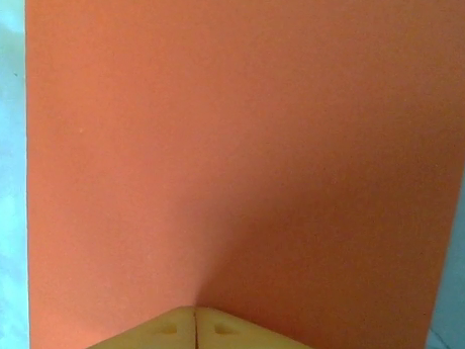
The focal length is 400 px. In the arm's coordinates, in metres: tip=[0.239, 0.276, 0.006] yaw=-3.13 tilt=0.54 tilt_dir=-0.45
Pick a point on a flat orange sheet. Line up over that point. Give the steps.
Flat orange sheet: pixel (254, 124)
Where the gripper would land: (197, 328)
Offset right in the picture: about 0.012 m
Offset up in the picture: about 0.048 m
Picture right, in the arm's axes = (cos(yaw), sin(yaw)) = (cos(-3.13), sin(-3.13)) = (-1.000, -0.012)
Picture up, in the arm's axes = (-sin(yaw), cos(yaw)) = (0.012, -1.000)
Move = offset right * picture right + offset up * picture up = 0.012 * (-1.000, -0.012) + 0.048 * (0.012, -1.000) = (-0.011, -0.048) m
Target = tip + move = (0.239, 0.276) + (-0.011, -0.048) = (0.228, 0.228) m
Length of the move = sqrt((-0.011)^2 + (-0.048)^2) = 0.049 m
Lined up before moving (within 0.02 m)? 0.049 >= 0.02, so no
